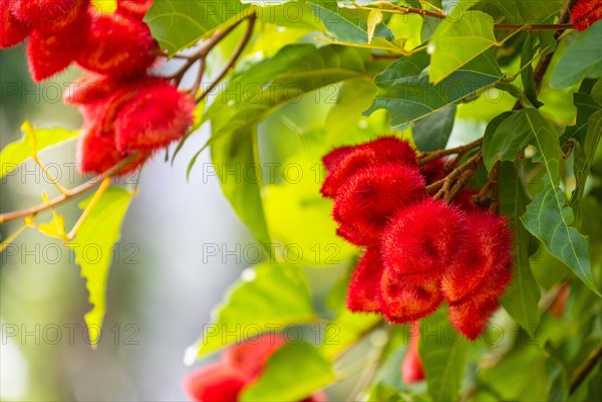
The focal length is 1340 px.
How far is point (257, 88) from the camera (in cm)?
67.9
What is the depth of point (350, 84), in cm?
74.3
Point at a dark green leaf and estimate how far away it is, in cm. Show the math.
Position in the image: (522, 270)
Endpoints: (508, 162), (530, 335)
Size in pixels = √((530 − 508)² + (335 − 162)²) = 174 px
Actual size ≈ 8.4 cm
Depth = focal length × actual size ÷ size in pixels = 1340 × 8.4 ÷ 174 = 64.7 cm
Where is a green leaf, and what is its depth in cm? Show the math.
Position in the image: (555, 204)
Endpoints: (531, 110), (595, 292)
Size in pixels = √((595 − 531)² + (292 − 110)²) = 193 px
Actual size ≈ 8.1 cm
Depth = focal length × actual size ÷ size in pixels = 1340 × 8.1 ÷ 193 = 56.2 cm
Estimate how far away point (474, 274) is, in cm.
58.3
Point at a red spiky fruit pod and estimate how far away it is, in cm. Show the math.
Position in the image: (481, 259)
Endpoints: (461, 300), (499, 216)
Size in pixels = √((499 − 461)² + (300 − 216)²) = 92 px
Actual size ≈ 4.1 cm
Depth = focal length × actual size ÷ size in pixels = 1340 × 4.1 ÷ 92 = 59.7 cm
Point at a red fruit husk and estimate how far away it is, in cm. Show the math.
Position in the image: (363, 161)
Endpoints: (324, 180), (408, 144)
Size in pixels = √((408 − 324)² + (180 − 144)²) = 91 px
Actual size ≈ 4.2 cm
Depth = focal length × actual size ÷ size in pixels = 1340 × 4.2 ÷ 91 = 61.8 cm
